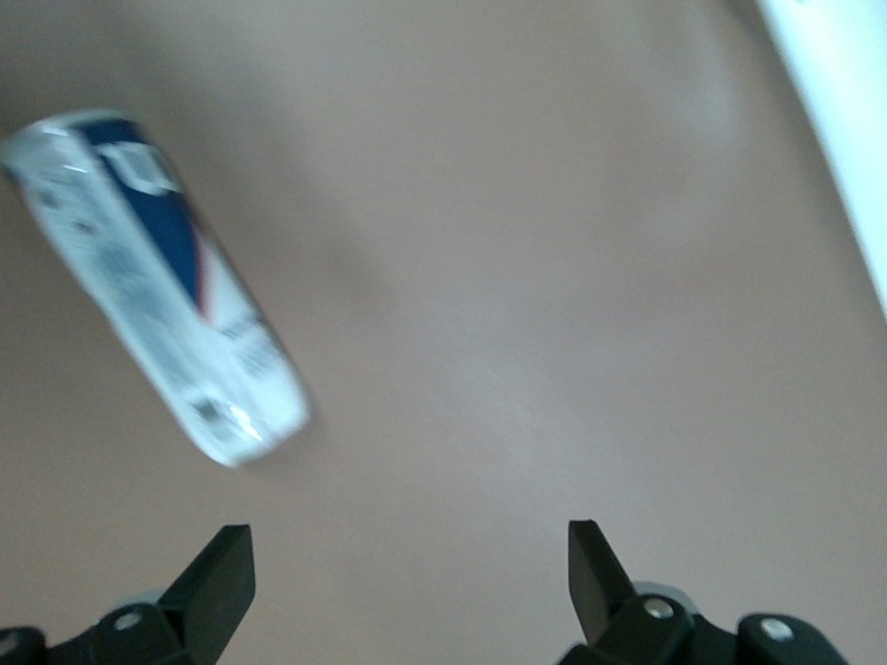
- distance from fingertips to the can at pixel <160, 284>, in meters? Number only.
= 0.201
